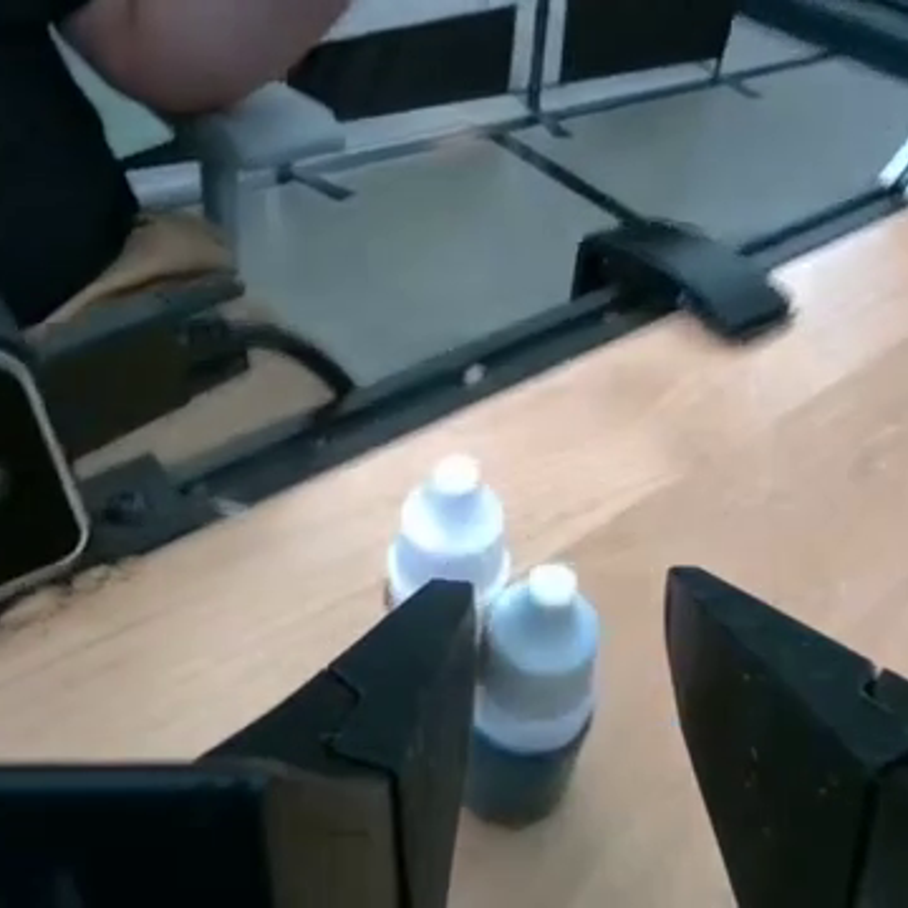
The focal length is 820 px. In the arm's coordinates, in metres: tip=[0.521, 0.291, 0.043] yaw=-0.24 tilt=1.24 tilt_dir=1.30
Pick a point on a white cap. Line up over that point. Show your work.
White cap: pixel (535, 694)
Where the gripper would land: (536, 742)
Offset right in the picture ≈ -0.005 m
Offset up in the picture ≈ -0.015 m, ignoring height (the point only appears above the landing spot because of the viewpoint)
Picture right, in the arm's axes = (cos(yaw), sin(yaw)) = (cos(-0.24), sin(-0.24)) = (0.971, -0.238)
Picture up, in the arm's axes = (-sin(yaw), cos(yaw)) = (0.238, 0.971)
Move = offset right × picture right + offset up × picture up = -0.005 × (0.971, -0.238) + (-0.015) × (0.238, 0.971) = (-0.008, -0.013) m
New position = tip + move = (0.521, 0.291) + (-0.008, -0.013) = (0.513, 0.278) m
Length of the move = √((-0.008)² + (-0.013)²) = 0.015 m
Lined up to begin with (within 0.02 m)? 0.015 < 0.02, so yes
